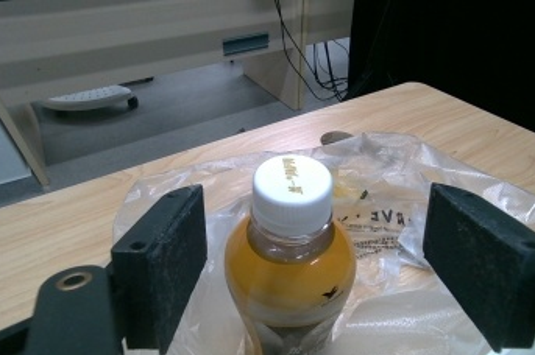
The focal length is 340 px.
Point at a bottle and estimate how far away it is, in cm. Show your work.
Location: (290, 260)
Opposite edges: (226, 274), (349, 244)
Size in the image = sqrt((349 - 226)^2 + (274 - 244)^2) = 127 px
Physical size ≈ 5.3 cm
Depth = focal length * physical size / size in the image = 340 * 5.3 / 127 = 14.2 cm
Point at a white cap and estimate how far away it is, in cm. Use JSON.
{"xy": [294, 184], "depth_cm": 12.1}
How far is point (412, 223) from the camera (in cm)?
30.2
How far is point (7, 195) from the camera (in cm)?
119.6
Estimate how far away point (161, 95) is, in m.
1.86
